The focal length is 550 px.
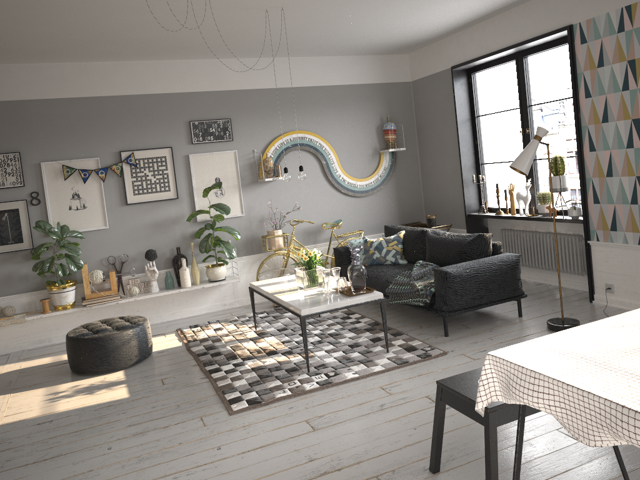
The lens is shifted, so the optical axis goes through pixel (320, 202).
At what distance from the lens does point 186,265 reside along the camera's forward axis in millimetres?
6352

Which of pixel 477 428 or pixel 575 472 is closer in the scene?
pixel 575 472

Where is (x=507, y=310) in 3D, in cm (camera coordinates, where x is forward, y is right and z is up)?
(533, 181, -104)

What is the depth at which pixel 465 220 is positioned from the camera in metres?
6.97

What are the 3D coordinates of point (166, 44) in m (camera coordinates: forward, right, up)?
(5.67, -1.57, 1.62)

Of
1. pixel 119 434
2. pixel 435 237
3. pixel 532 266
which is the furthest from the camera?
pixel 532 266

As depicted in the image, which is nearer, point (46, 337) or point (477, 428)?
point (477, 428)

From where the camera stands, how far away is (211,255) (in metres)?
6.40

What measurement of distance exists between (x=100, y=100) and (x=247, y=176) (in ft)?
6.10

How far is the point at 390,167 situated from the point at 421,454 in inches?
196

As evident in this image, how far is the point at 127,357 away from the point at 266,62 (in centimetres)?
384

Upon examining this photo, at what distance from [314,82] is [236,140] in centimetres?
129

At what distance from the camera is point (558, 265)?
4609 mm

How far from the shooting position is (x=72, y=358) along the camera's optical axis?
4.80 metres

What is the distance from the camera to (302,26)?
18.3 feet

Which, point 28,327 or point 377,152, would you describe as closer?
point 28,327

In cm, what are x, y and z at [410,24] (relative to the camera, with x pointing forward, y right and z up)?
(600, 99, 193)

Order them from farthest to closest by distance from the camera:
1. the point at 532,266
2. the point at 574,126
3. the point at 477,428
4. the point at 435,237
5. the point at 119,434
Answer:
the point at 574,126 → the point at 532,266 → the point at 435,237 → the point at 119,434 → the point at 477,428

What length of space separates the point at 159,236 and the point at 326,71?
117 inches

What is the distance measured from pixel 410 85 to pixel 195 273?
3879 millimetres

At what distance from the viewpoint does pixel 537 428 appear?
3046 mm

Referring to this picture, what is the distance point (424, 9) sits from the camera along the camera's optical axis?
5451 millimetres

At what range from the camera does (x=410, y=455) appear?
114 inches
